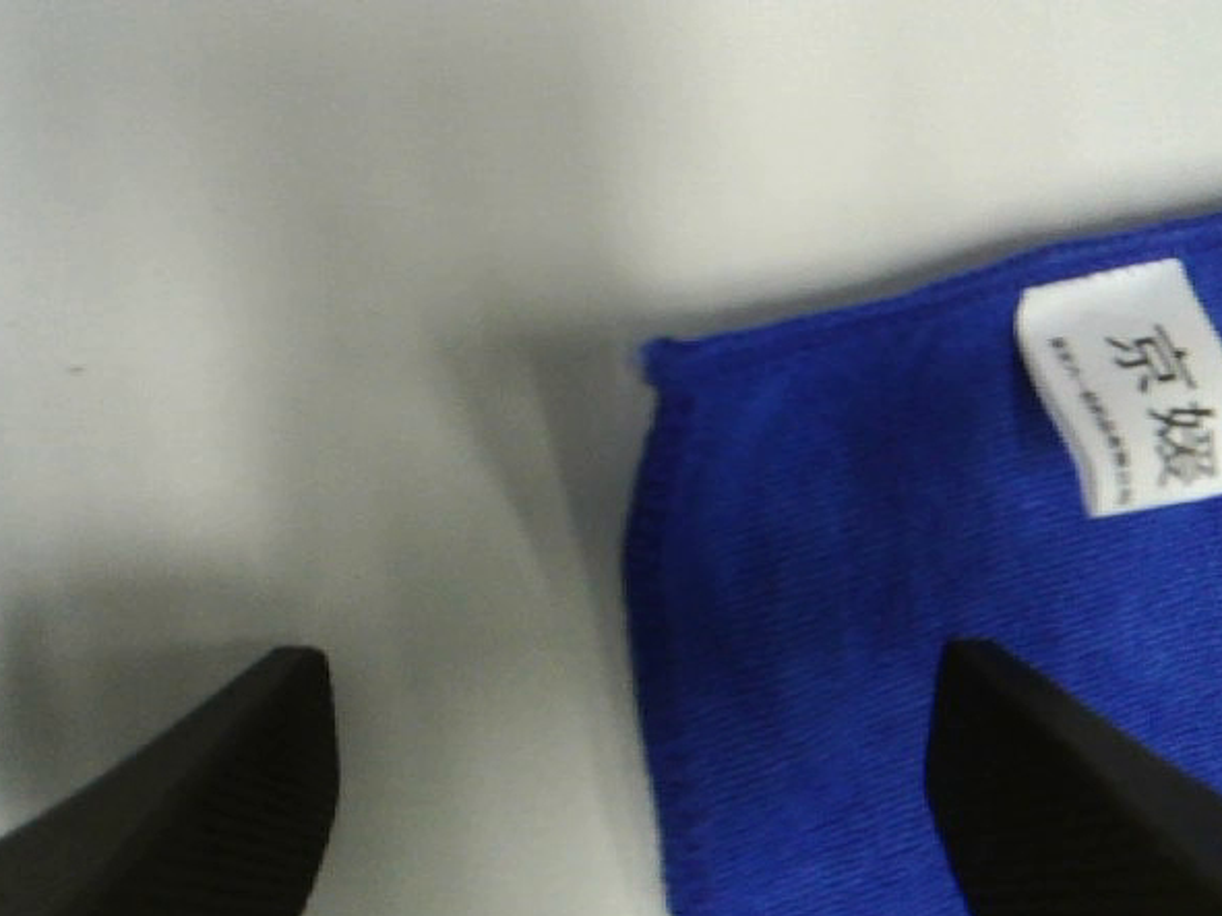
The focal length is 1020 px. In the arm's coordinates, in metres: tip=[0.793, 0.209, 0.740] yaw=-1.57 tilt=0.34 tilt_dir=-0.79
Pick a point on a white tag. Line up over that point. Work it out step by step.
White tag: at (1125, 360)
Going straight down, the gripper lands at: (596, 672)
Gap right in the image ≈ 0.069 m
Gap up in the image ≈ 0.043 m
Image right, in the arm's axes = (cos(yaw), sin(yaw)) = (cos(-1.57), sin(-1.57)) = (0.001, -1.000)
Image up, in the arm's axes = (-sin(yaw), cos(yaw)) = (1.000, 0.001)
Move = gap right × image right + gap up × image up = 0.069 × (0.001, -1.000) + 0.043 × (1.000, 0.001) = (0.043, -0.069) m
Target = tip + move = (0.793, 0.209) + (0.043, -0.069) = (0.836, 0.140) m
Length of the move = √(0.043² + (-0.069)²) = 0.081 m
Already lined up (within 0.02 m)? 0.081 ≥ 0.02, so no
